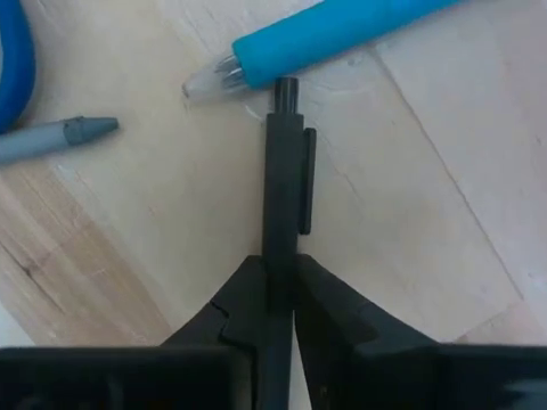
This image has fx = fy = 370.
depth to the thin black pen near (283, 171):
10.0 cm
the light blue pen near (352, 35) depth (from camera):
9.3 cm
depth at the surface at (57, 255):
10.3 cm
